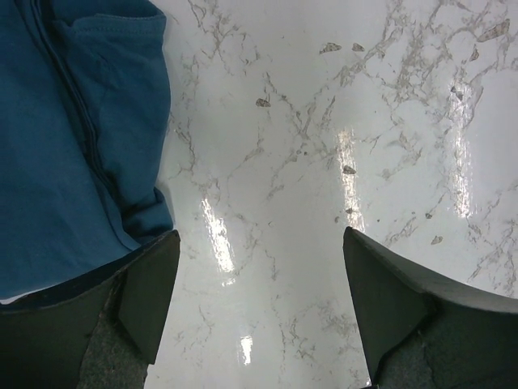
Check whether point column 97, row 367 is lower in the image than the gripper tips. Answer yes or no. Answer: Yes.
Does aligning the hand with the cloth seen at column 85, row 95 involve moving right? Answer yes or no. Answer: no
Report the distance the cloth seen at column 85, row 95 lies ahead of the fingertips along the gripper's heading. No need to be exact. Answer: The cloth seen at column 85, row 95: 94 mm.
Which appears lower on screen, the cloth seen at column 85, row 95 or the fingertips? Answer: In the picture, the fingertips appear lower than the cloth seen at column 85, row 95.
